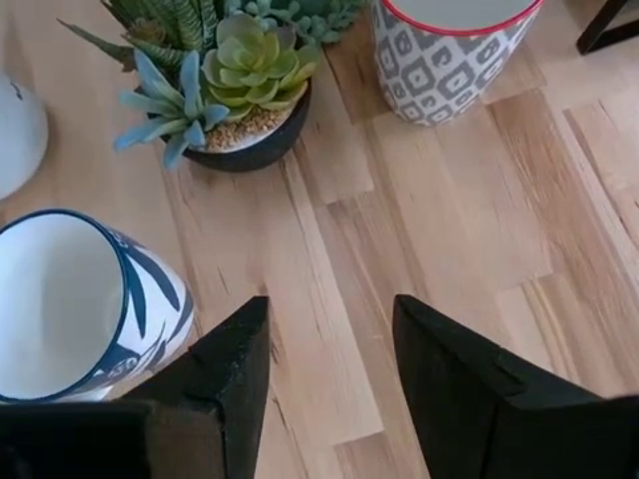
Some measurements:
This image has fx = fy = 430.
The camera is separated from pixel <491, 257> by 27.3 centimetres.
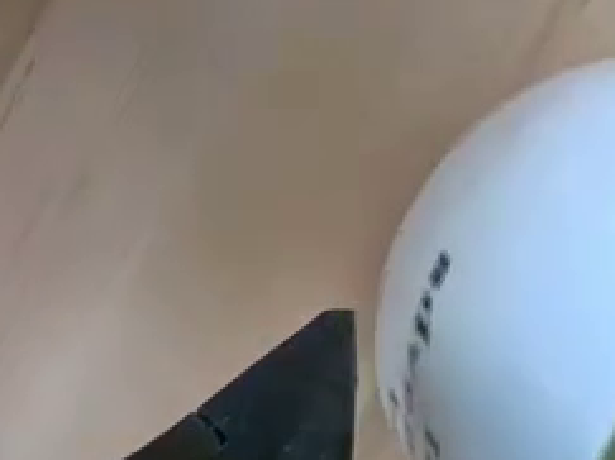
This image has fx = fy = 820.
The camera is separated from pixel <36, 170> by 14.7 centimetres.
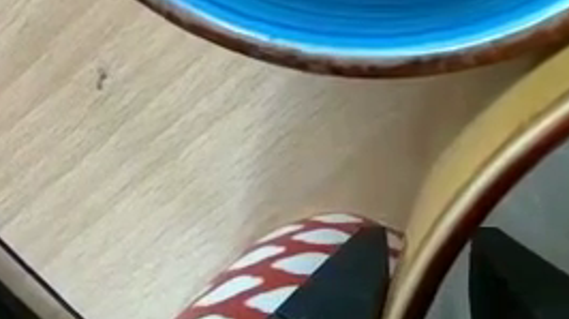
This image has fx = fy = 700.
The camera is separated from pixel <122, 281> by 21.6 centimetres.
